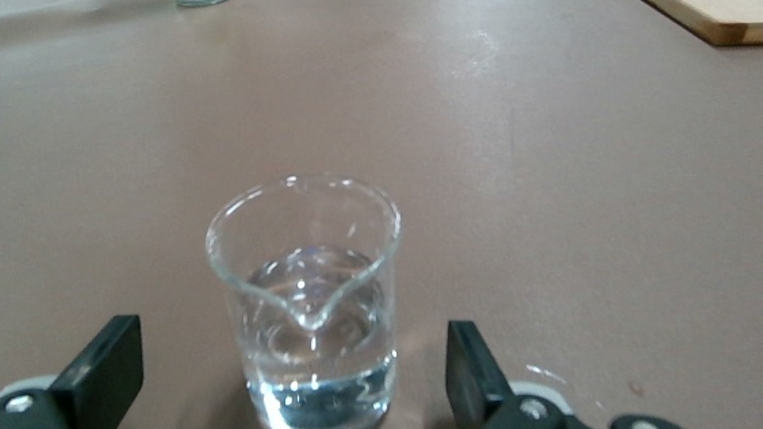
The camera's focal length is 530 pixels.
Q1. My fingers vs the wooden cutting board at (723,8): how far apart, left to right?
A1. right by 30.2 centimetres

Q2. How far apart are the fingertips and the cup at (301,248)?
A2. approx. 5.2 centimetres

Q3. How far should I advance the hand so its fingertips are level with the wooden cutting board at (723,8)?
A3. approx. 23.4 centimetres

